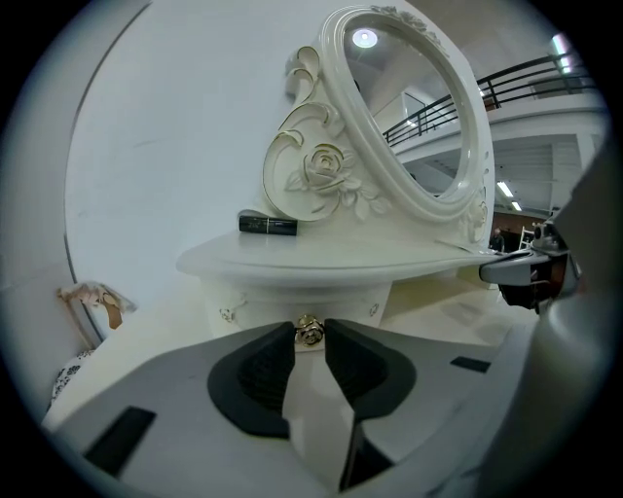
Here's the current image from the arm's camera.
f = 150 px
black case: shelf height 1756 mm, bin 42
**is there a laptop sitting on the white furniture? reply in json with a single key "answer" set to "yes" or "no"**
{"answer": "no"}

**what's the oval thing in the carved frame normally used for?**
looking at your reflection

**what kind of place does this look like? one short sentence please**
it's a big indoor space with white walls and an upper level with a dark railing.

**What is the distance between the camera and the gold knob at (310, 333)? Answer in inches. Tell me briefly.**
It's about 3.9 in away.

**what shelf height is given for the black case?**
1756 mm

